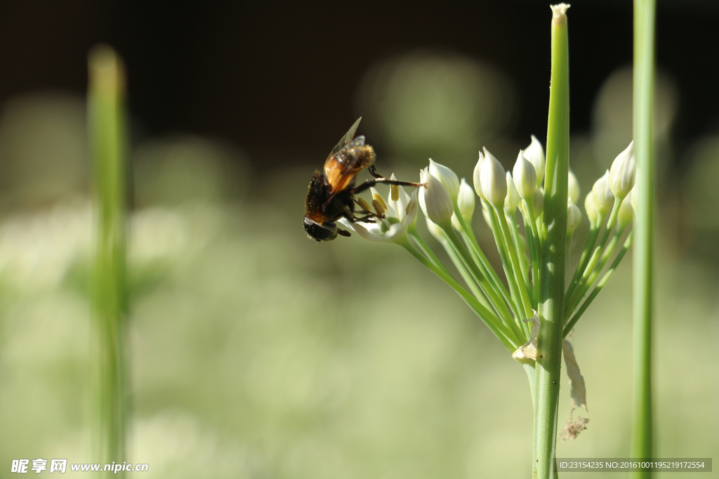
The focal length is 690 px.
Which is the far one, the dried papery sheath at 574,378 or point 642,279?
The dried papery sheath at 574,378
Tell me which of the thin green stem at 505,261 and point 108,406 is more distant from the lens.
The thin green stem at 505,261
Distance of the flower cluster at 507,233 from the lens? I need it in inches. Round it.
3 inches
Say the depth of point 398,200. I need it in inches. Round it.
3 inches
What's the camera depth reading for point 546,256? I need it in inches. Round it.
3 inches
